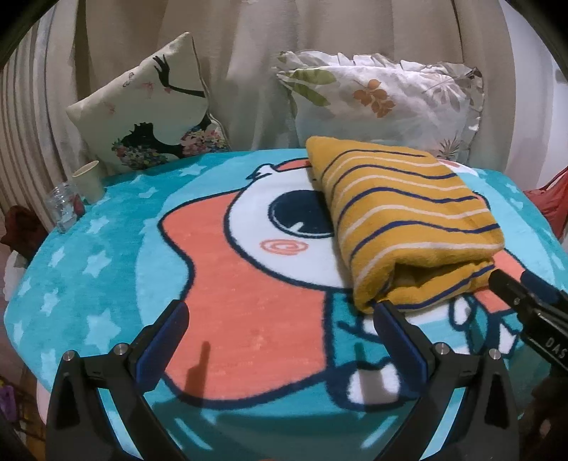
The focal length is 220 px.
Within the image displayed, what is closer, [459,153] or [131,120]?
[131,120]

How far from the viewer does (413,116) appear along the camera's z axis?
331 millimetres

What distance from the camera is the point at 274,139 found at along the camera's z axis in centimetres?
46.2

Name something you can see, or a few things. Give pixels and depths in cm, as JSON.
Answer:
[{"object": "teal plush cartoon blanket", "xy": [106, 270], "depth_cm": 21.2}]

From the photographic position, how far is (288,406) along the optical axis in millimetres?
114

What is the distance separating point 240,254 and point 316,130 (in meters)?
0.317

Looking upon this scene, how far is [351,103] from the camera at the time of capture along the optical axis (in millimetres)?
339

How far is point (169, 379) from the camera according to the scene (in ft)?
0.409

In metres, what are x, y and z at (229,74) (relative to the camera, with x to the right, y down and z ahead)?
(-0.107, -0.341, 0.352)

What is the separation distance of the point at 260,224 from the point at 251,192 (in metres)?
0.077

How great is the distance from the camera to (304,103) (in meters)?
0.361

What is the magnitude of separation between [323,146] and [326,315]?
0.738 feet

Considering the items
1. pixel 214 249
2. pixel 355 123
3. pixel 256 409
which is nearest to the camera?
pixel 256 409

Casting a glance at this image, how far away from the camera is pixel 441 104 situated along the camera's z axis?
299 millimetres

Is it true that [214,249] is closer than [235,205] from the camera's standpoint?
Yes

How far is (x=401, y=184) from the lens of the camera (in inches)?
7.21

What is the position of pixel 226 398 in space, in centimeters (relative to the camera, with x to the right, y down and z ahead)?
(-3.8, 11.2, 11.8)

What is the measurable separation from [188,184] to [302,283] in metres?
0.281
